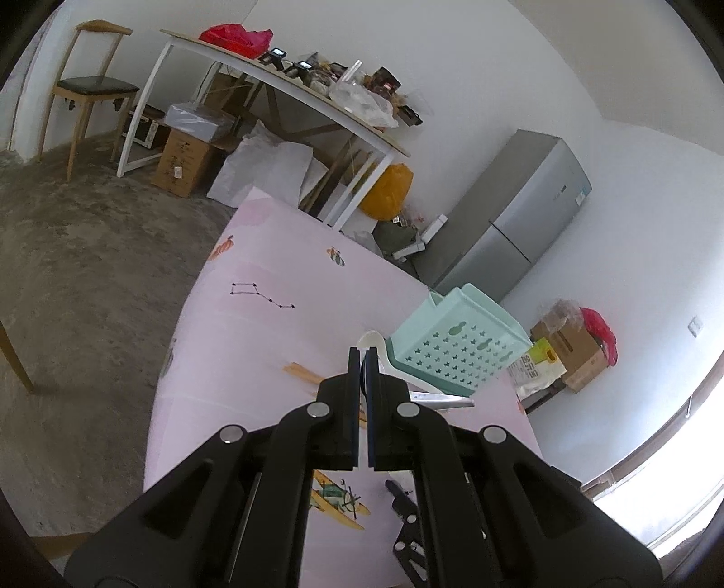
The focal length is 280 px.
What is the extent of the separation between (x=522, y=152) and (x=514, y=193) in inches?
17.55

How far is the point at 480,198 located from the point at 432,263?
667 mm

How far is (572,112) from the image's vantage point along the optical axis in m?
1.728

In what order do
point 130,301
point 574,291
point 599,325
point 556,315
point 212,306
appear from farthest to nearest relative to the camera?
1. point 574,291
2. point 556,315
3. point 599,325
4. point 130,301
5. point 212,306

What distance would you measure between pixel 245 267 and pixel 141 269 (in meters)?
0.703

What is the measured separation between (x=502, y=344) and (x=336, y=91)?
1043 mm

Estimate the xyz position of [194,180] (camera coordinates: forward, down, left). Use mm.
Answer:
(1084, -516, 811)

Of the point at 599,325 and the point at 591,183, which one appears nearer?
the point at 599,325

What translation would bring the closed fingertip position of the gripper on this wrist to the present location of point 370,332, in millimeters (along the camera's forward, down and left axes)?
(184, 16, -8)

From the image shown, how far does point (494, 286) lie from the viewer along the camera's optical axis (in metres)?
2.097

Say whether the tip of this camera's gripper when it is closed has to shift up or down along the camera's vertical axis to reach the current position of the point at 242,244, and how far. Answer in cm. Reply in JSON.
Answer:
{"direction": "up", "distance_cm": 9.5}

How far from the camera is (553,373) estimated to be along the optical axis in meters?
1.167

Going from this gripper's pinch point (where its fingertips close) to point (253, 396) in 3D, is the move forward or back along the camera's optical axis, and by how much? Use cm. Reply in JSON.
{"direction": "forward", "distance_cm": 7.8}

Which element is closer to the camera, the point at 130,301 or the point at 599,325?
the point at 130,301

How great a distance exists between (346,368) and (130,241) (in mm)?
959

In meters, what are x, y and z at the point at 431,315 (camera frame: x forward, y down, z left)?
(0.320, 0.033, -0.079)

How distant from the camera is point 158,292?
0.705m

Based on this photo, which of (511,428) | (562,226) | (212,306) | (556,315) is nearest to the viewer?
(212,306)

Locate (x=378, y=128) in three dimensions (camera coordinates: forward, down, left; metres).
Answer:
(1.017, -0.661, -0.063)

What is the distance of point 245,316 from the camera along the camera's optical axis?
26.8cm

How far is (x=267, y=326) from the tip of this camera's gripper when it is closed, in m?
0.180

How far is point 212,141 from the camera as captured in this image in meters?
1.012

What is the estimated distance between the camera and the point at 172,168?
99.7 cm

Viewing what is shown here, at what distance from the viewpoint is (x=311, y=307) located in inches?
13.82

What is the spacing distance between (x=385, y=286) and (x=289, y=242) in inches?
8.34

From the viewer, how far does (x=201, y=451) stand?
5.5 cm
